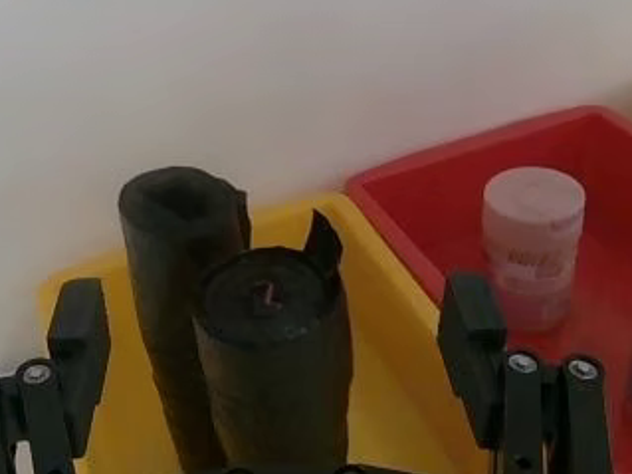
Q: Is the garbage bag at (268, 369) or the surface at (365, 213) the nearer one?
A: the garbage bag at (268, 369)
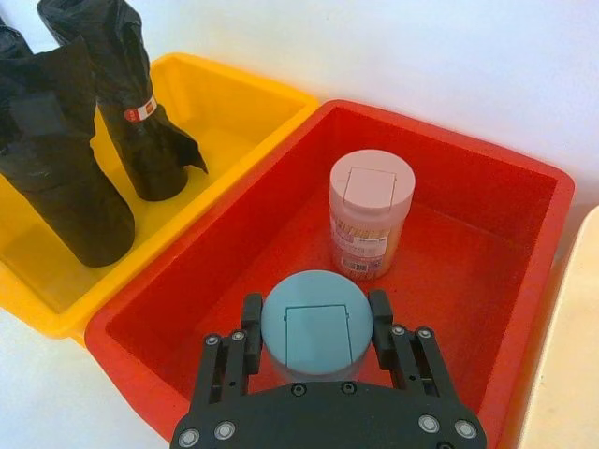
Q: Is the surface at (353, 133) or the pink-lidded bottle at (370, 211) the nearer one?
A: the pink-lidded bottle at (370, 211)
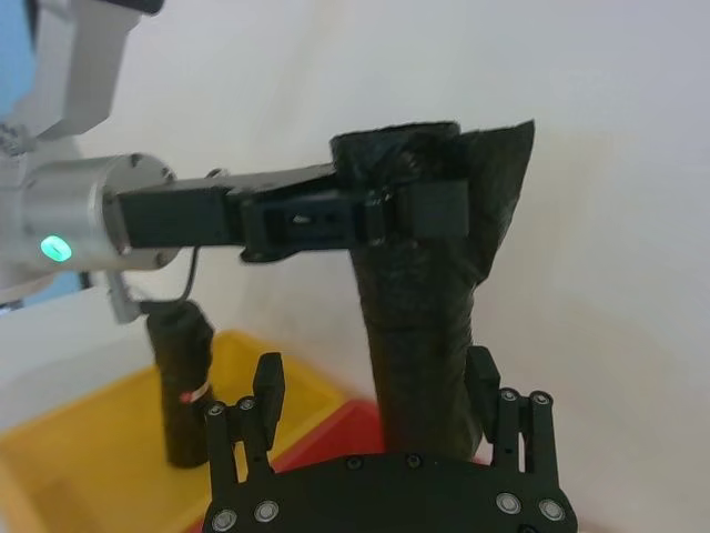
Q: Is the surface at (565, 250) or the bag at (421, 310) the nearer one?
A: the bag at (421, 310)
